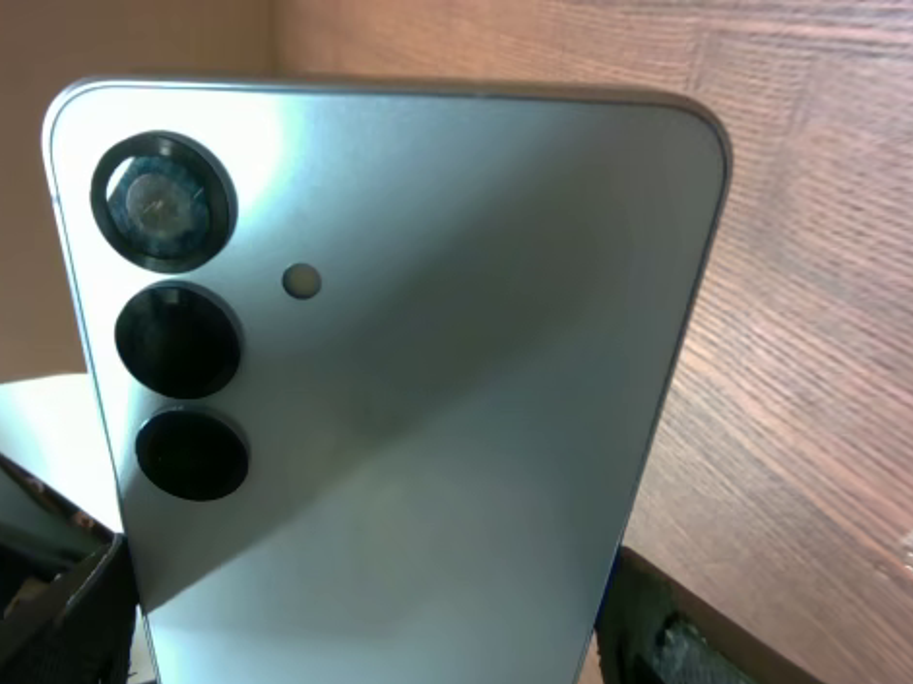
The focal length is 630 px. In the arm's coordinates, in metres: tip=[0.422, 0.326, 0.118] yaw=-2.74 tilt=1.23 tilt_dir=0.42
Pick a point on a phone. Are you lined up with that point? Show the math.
Phone: pixel (386, 264)
Going straight down, the gripper lands at: (368, 577)
Error right in the image ≈ 0.005 m
Error up in the image ≈ 0.051 m
Image right, in the arm's axes = (cos(yaw), sin(yaw)) = (cos(-2.74), sin(-2.74)) = (-0.920, -0.391)
Image up, in the arm's axes = (-sin(yaw), cos(yaw)) = (0.391, -0.920)
Move = error right · image right + error up · image up = 0.005 · (-0.920, -0.391) + 0.051 · (0.391, -0.920) = (0.015, -0.049) m
New position = tip + move = (0.422, 0.326) + (0.015, -0.049) = (0.437, 0.277) m
Length of the move = √(0.015² + (-0.049)²) = 0.051 m
Lined up (within 0.02 m)? 0.051 ≥ 0.02, so no
